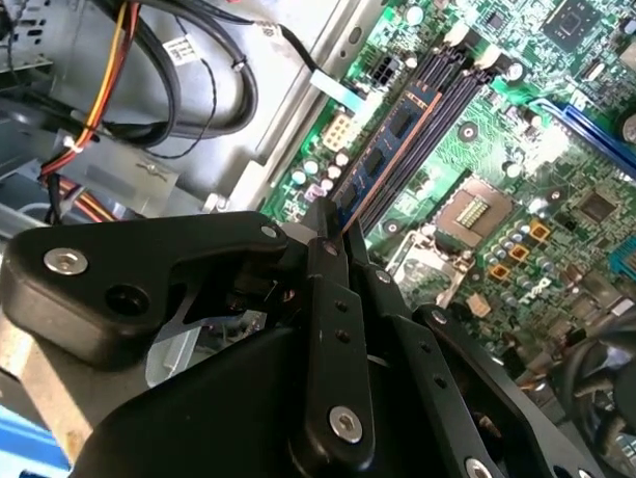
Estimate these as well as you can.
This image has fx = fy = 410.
In this picture, how far from the camera is the surface at (632, 141) (inches)? 9.4
Find the distance between the surface at (7, 359) and the surface at (632, 141). Measure in inches. 11.9
Depth to the surface at (7, 359), please. Measure in inches. 2.7
Is it the case that the surface at (524, 381) lies farther from the camera than the surface at (560, 48)? Return a boolean. true
Tell me how far into the scene the surface at (6, 372) sits, measured from the camera. Measure in inches. 2.8
Estimate depth: the surface at (630, 333). Measure in inches. 9.4
Could you estimate how far the surface at (64, 40) is from the camera (inches)? 9.0
In the actual world, the surface at (64, 40) is how far from the surface at (630, 333) (inches)? 14.5
